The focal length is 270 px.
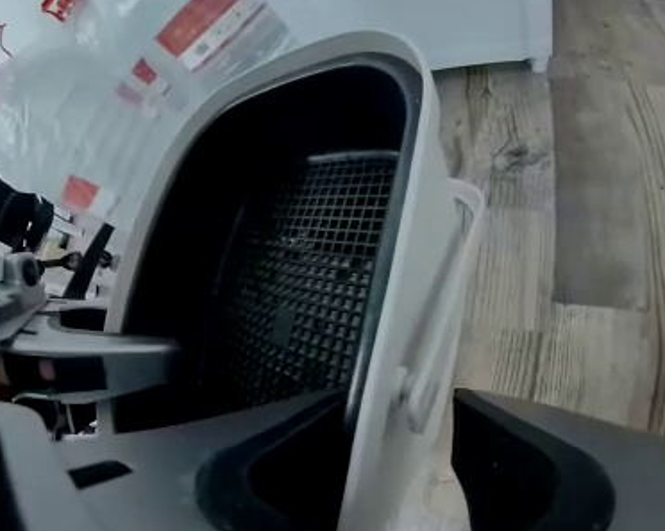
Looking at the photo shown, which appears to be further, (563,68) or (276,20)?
(276,20)

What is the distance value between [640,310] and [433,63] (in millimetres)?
336

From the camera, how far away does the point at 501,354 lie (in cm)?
18.7

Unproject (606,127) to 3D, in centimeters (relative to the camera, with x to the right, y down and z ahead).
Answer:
(26.0, -14.0, 16.0)

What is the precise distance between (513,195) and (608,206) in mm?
89

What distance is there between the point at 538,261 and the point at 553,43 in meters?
0.30

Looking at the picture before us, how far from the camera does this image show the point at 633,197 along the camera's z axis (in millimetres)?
139

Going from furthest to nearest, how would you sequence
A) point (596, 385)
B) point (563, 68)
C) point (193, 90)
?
point (193, 90) > point (563, 68) > point (596, 385)

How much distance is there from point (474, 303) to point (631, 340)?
5.42 inches

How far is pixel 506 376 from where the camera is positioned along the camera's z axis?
180 mm

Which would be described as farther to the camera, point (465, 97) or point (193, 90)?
point (193, 90)

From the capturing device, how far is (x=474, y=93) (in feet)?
0.83

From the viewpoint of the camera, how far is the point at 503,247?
0.671 ft

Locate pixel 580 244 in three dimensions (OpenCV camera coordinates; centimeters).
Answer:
(20.3, -1.8, 16.4)

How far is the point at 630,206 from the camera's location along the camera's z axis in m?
0.14

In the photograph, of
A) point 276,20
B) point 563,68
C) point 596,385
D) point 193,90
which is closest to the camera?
point 596,385

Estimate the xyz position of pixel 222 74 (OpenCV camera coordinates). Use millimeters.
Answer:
(-204, -320, 410)

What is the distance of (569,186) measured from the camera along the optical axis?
177 mm

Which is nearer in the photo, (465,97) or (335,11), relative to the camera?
(335,11)

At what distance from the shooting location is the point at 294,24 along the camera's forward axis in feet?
0.85

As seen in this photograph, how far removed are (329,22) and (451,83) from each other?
6.42 inches

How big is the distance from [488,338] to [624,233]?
0.15 meters

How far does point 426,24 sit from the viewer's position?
211 millimetres
